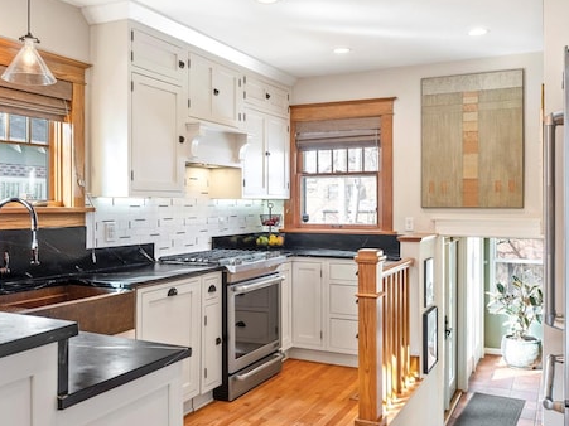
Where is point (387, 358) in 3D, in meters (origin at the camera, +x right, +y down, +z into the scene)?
(0.67, 0.95, 3.68)

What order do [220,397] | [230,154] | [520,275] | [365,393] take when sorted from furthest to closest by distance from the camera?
[520,275] > [230,154] > [220,397] > [365,393]

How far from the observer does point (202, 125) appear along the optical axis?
403 cm

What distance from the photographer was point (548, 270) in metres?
2.01

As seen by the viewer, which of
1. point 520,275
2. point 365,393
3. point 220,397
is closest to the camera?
point 365,393

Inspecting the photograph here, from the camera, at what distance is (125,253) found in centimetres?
392

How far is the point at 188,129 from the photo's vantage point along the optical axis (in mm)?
4001

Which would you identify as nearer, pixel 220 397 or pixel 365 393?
pixel 365 393

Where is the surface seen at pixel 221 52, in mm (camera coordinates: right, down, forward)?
(-474, -1207, 4331)

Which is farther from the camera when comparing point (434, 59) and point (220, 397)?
point (434, 59)

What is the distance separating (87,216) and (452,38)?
9.42ft

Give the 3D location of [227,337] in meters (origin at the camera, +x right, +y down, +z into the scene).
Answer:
(-0.39, 0.86, 3.92)

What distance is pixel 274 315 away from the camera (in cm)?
451

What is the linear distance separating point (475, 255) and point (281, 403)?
132 inches

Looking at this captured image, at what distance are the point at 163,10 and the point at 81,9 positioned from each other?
49cm

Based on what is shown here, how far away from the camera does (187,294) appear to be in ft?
11.7

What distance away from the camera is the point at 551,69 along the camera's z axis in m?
2.72

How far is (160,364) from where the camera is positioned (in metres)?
1.45

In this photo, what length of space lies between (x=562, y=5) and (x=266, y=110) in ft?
9.09

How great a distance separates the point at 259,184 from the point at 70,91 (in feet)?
6.18

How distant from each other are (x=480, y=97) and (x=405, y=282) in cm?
173

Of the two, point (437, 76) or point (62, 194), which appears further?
point (437, 76)

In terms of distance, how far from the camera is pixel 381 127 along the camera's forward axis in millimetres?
5137
